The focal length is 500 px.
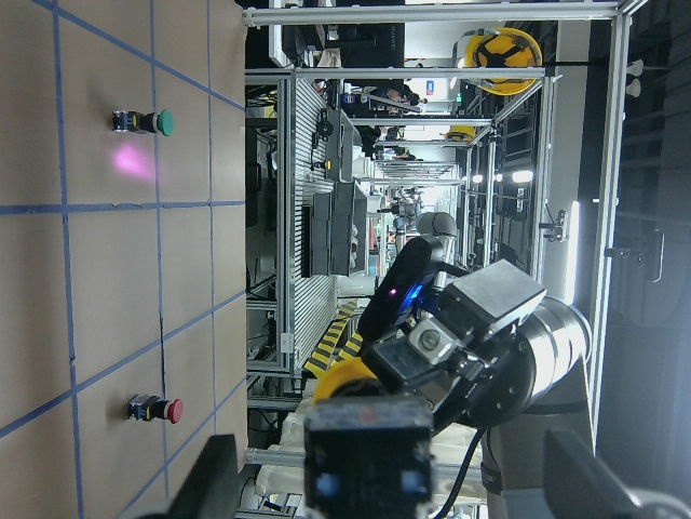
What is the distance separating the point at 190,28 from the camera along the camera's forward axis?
0.95m

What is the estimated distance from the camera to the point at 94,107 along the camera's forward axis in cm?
67.7

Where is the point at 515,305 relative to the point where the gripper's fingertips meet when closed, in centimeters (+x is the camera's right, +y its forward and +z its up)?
(8.2, 12.5, 3.2)

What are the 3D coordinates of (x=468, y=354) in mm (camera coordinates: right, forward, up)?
(67, 283, -54)

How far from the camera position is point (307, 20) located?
1.21m

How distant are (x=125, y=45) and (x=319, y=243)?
142.1 cm

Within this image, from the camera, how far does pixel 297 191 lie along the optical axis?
1.86 meters

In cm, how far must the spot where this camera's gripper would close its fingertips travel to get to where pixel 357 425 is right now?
5.1

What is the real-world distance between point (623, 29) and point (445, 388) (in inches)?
45.66

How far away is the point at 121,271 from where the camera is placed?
2.494ft

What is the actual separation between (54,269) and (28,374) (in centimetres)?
12.7

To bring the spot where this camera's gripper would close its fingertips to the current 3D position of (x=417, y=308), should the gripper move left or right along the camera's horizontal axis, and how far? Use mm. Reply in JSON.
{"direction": "right", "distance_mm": 27}

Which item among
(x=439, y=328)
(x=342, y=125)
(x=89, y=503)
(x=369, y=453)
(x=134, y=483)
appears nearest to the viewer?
(x=369, y=453)

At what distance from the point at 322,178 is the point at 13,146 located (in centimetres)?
177.1

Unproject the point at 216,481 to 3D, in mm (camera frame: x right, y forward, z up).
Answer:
(-33, 123, -55)

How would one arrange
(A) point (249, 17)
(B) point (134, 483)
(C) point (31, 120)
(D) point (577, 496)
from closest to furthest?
(D) point (577, 496)
(C) point (31, 120)
(B) point (134, 483)
(A) point (249, 17)

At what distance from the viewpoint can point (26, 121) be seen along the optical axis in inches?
21.97

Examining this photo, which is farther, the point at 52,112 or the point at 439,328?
the point at 52,112

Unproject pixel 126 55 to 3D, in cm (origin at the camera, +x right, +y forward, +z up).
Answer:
(-33.5, 74.7, 30.4)

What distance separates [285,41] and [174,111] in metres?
0.92

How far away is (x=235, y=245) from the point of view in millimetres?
1255

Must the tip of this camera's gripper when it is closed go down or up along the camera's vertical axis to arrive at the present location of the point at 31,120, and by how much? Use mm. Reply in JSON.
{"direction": "up", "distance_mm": 215}

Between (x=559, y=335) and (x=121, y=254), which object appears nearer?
(x=559, y=335)

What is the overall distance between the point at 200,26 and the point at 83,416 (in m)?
0.75

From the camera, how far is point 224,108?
1.14m

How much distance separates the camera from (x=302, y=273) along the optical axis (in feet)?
6.76

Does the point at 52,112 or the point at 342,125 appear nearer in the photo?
the point at 52,112
